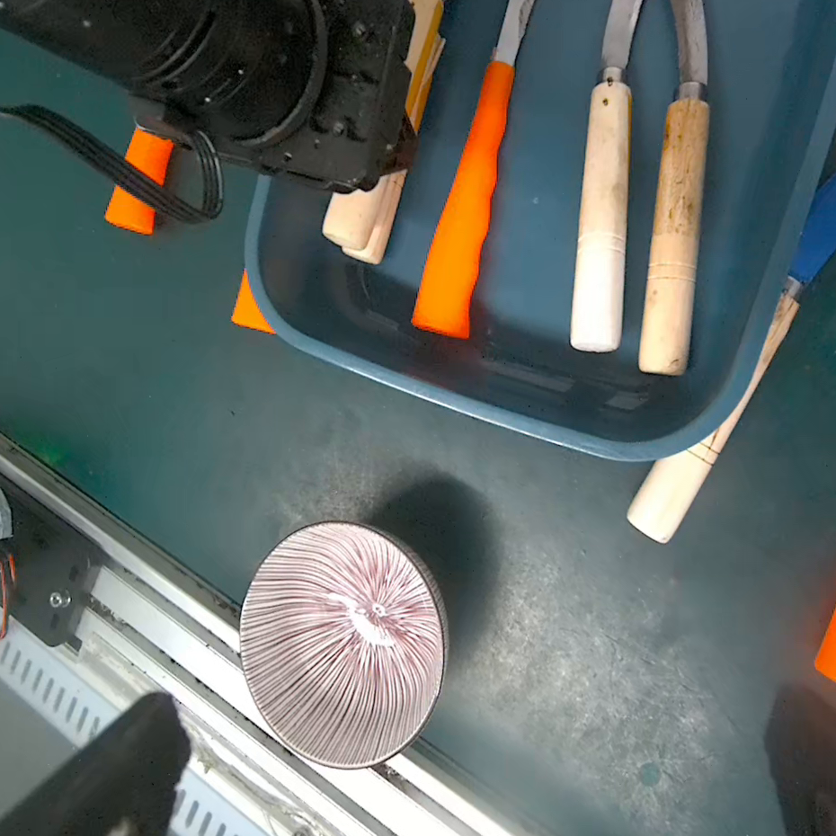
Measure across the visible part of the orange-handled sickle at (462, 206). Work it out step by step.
True size ≈ 14.2 cm
Edge pixels: (440, 332), (489, 64)
Size in pixels = √((489 - 440)² + (332 - 64)²) = 272 px
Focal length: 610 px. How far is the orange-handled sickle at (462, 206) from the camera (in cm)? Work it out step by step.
Depth = focal length · true size / size in pixels = 610 · 14.2 / 272 = 31.8 cm
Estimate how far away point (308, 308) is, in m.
0.324
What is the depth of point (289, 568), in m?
0.328
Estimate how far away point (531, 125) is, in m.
0.344
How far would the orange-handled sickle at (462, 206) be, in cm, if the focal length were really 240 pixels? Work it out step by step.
Depth = focal length · true size / size in pixels = 240 · 14.2 / 272 = 12.5 cm
